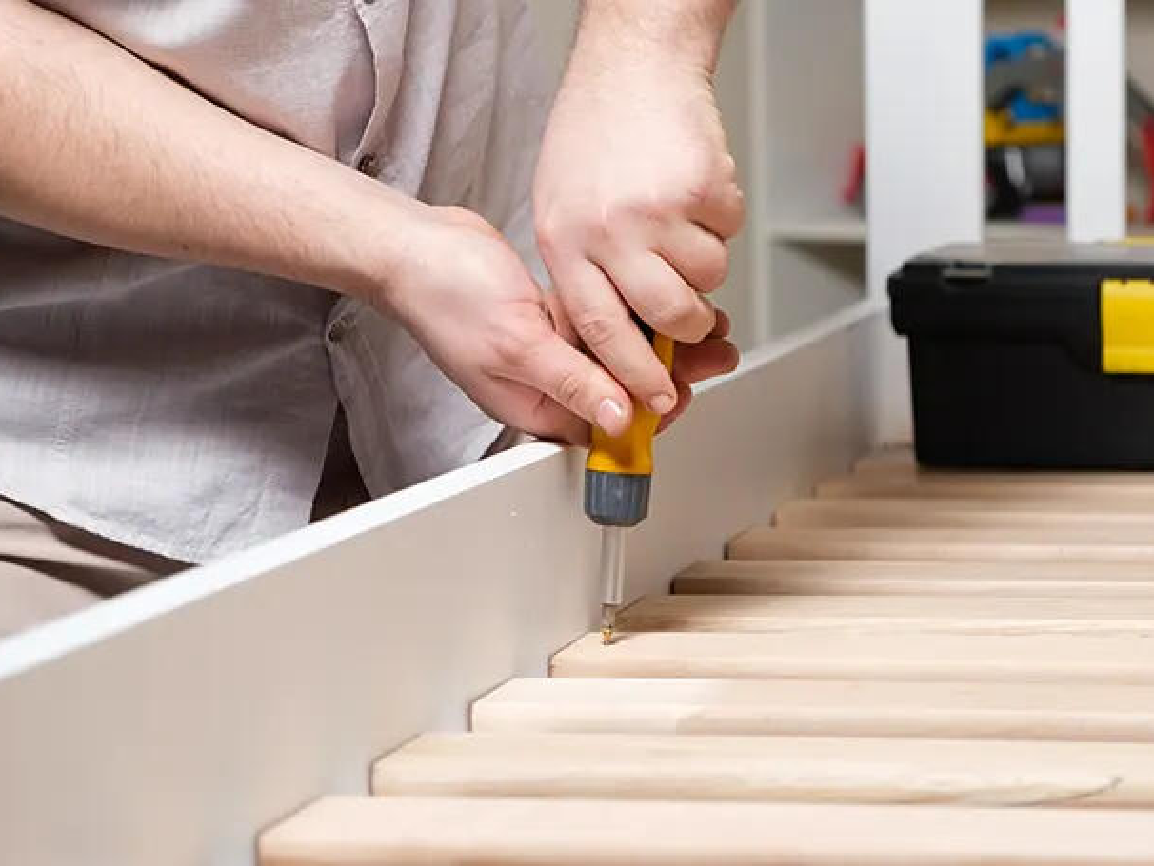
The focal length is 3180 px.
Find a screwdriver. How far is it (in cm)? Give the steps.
Location: (623, 488)
Edges: (604, 644), (646, 328)
Apparent size = sqrt((646 - 604)**2 + (644 - 328)**2) = 319 px
Actual size ~ 14.5 cm
Depth = focal length * actual size / apparent size = 3180 * 14.5 / 319 = 144.5 cm
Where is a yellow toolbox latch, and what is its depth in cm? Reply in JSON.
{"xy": [1153, 326], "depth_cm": 190.6}
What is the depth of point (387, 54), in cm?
158.0
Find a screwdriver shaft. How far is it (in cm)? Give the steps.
Location: (612, 579)
Edges: (608, 642), (614, 526)
Apparent size = sqrt((614 - 608)**2 + (642 - 526)**2) = 116 px
Actual size ~ 5.4 cm
Depth = focal length * actual size / apparent size = 3180 * 5.4 / 116 = 148.0 cm
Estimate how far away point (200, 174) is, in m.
1.462
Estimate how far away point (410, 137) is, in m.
1.635
